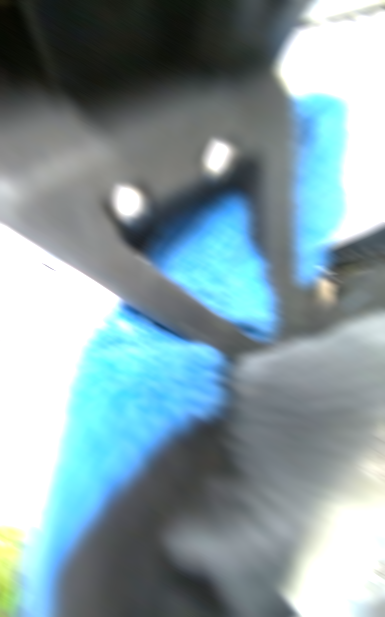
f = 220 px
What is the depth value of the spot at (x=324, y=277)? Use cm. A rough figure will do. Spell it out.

Seven centimetres.

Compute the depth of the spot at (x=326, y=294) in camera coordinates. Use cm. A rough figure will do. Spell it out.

Seven centimetres.

